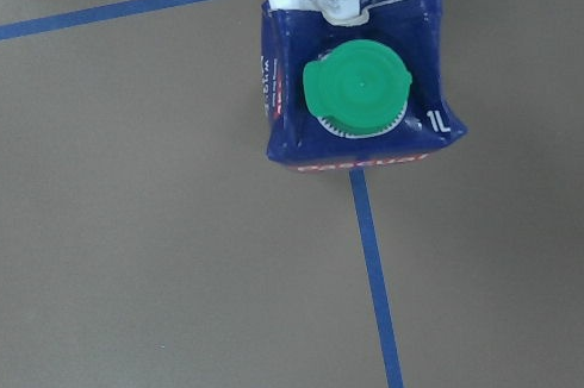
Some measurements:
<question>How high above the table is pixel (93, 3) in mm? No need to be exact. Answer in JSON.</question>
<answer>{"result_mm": 0}</answer>
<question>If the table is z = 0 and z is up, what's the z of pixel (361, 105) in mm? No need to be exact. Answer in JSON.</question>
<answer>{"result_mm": 195}</answer>
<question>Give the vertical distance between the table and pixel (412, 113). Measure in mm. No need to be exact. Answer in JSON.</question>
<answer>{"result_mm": 186}</answer>
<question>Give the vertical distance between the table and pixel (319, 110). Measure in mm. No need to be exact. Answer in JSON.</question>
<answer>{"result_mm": 196}</answer>
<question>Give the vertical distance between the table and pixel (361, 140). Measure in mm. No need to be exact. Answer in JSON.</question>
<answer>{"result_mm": 186}</answer>
